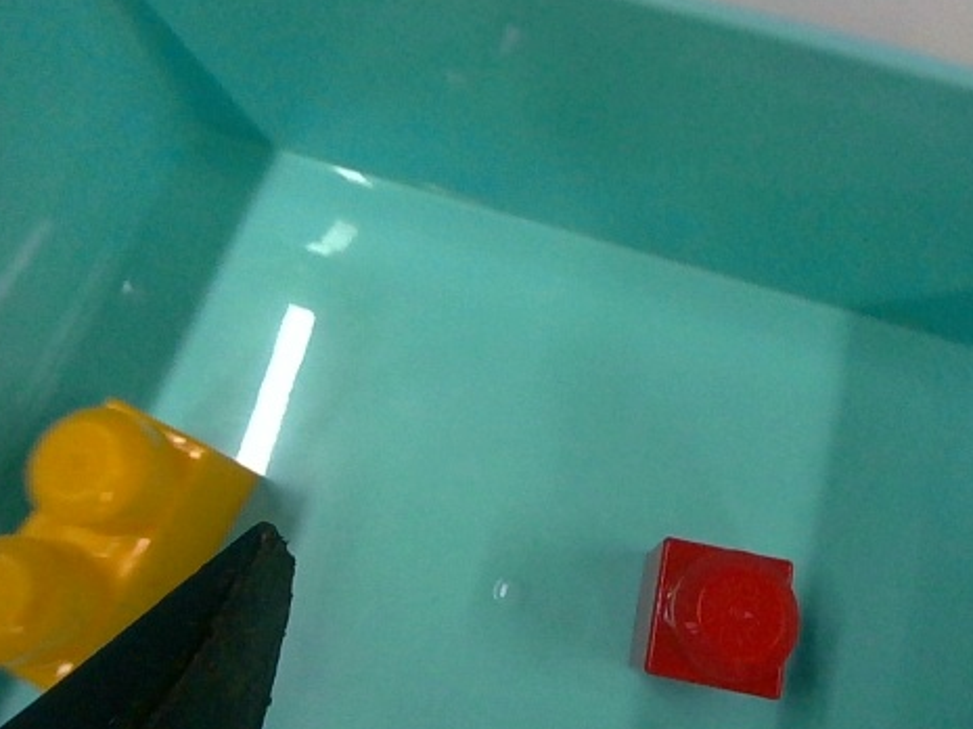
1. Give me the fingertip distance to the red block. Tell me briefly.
Estimated at 8.7 cm.
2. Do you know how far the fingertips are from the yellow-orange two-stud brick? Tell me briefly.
About 14.8 cm from the yellow-orange two-stud brick.
